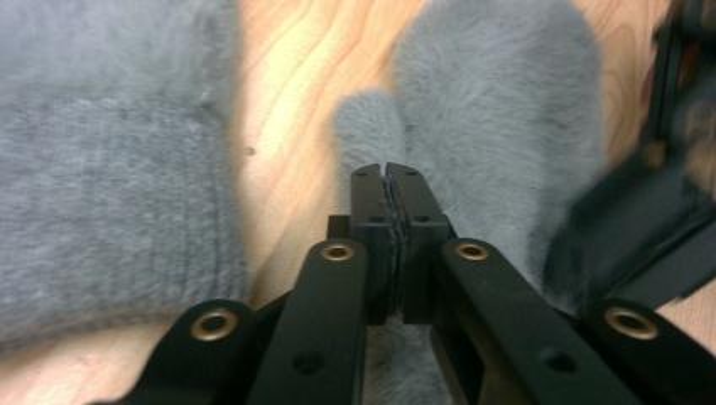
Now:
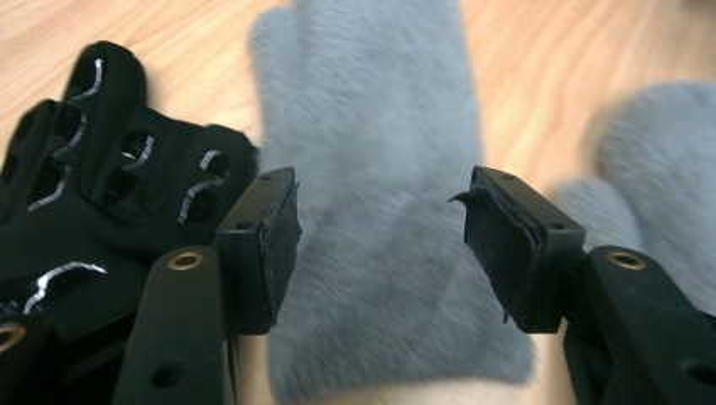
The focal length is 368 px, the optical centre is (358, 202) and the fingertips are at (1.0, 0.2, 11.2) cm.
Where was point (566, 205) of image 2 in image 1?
[336, 116]
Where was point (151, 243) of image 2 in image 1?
out of view
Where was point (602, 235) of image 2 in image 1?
[363, 145]
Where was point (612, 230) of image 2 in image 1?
[374, 138]
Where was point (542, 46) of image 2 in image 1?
out of view
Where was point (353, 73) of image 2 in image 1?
out of view
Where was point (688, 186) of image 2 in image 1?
[448, 80]
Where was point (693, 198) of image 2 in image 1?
[450, 92]
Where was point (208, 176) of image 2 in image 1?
out of view
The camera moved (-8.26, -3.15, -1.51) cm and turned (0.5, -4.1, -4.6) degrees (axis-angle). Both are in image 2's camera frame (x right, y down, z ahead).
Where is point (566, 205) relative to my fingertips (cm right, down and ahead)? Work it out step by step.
In image 1: (336, 116)
Lens distortion: small
Corrected for the turn = (336, 116) rotated by (-0.5, 4.1, 4.6) degrees = (369, 119)
Shift in x = 369 - 566 = -197 px
Pixels from centre = 369 - 358 = 11 px
Depth = (focal length * move right - pixels from centre * move ahead) / shift = (368 * (-8.26) - 11 * (-1.51)) / (-197) = (-3039.68 - (-16.61)) / (-197) = -3023.07 / (-197) = 15.3 cm
Right of the camera = (x - centre x) * depth / focal length = (566 - 358) * 15.3 / 368 = 8.6 cm
Down from the camera = (y - centre y) * depth / focal length = (205 - 202) * 15.3 / 368 = 0.1 cm
From the fingertips = (right, down, depth) - fingertips = (8.6, 0.1, 15.3) - (1.0, 0.2, 11.2) = (7.6, -0.1, 4.1) cm
Would closing now pinch that exact spot? no
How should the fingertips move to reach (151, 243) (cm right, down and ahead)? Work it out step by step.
In image 1: out of view, so can't triangulate
Estimated depth ≈ 12.6 cm
Right of the camera = (x - centre x) * depth / focal length = (151 - 358) * 12.6 / 368 = -7.1 cm
Down from the camera = (y - centre y) * depth / focal length = (243 - 202) * 12.6 / 368 = 1.4 cm
From the fingertips = (right, down, depth) - fingertips = (-7.1, 1.4, 12.6) - (1.0, 0.2, 11.2) = (-8.1, 1.2, 1.4) cm
Would closing now pinch that exact spot? no
